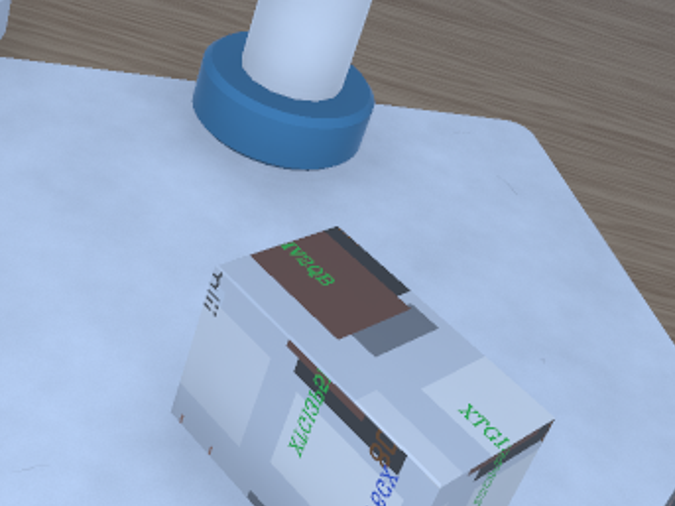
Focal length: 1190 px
How far off is the box @ (x=355, y=420) from point (x=477, y=396)? A rough figure will do. About 0.05 m
Farther one, point (x=180, y=345) or the box @ (x=355, y=420)? Point (x=180, y=345)
What depth would a depth sensor at the camera report for point (x=264, y=402)? A rough figure will do. About 0.44 m
